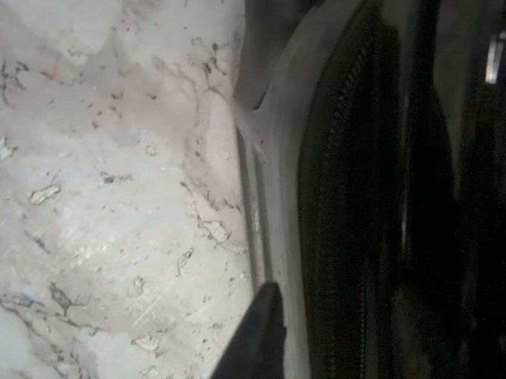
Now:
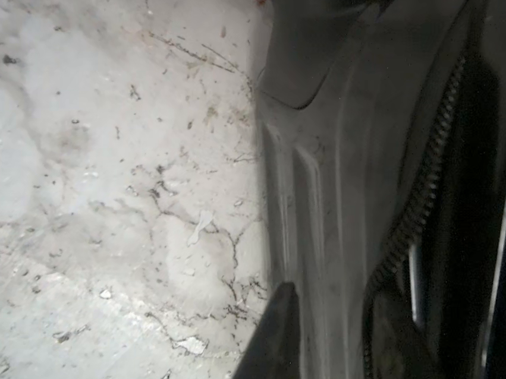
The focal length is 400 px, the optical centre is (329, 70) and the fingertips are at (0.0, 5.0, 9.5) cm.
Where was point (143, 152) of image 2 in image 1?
[204, 26]
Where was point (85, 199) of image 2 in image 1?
[150, 54]
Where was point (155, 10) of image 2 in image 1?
out of view
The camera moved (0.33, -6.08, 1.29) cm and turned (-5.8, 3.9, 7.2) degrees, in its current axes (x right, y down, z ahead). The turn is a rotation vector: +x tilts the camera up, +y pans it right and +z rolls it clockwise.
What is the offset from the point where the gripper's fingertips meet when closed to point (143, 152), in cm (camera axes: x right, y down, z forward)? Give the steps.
Match in image 1: (204, 26)
Lens distortion: small
With the camera's turn undone = (204, 26) rotated by (5.8, -3.9, -7.2) degrees = (164, 1)
Parallax in y = 1 - 152 = -151 px
Pixels from centre = 1 - 70 = -69 px
Depth = (focal length · move down - pixels from centre · move ahead) / parallax = (400 · (-6.08) - (-69) · 1.29) / (-151) = (-2432 - (-89.01)) / (-151) = -2342.99 / (-151) = 15.5 cm
Right of the camera ≈ -7.2 cm
Down from the camera ≈ 3.0 cm
Offset = (right, down, depth) - fingertips = (-7.2, 3.0, 15.5) - (0.0, 5.0, 9.5) = (-7.2, -2.0, 6.0) cm
Between the fingers? no
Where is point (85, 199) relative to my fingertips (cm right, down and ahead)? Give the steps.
Match in image 1: (150, 54)
Lens distortion: small
With the camera's turn undone = (150, 54) rotated by (5.8, -3.9, -7.2) degrees = (112, 37)
Parallax in y = 37 - 199 = -162 px
Pixels from centre = 37 - 70 = -33 px
Depth = (focal length · move down - pixels from centre · move ahead) / parallax = (400 · (-6.08) - (-33) · 1.29) / (-162) = (-2432 - (-42.57)) / (-162) = -2389.43 / (-162) = 14.7 cm
Right of the camera ≈ -9.0 cm
Down from the camera ≈ 4.5 cm
Offset = (right, down, depth) - fingertips = (-9.0, 4.5, 14.7) - (0.0, 5.0, 9.5) = (-9.0, -0.5, 5.2) cm
Between the fingers? no
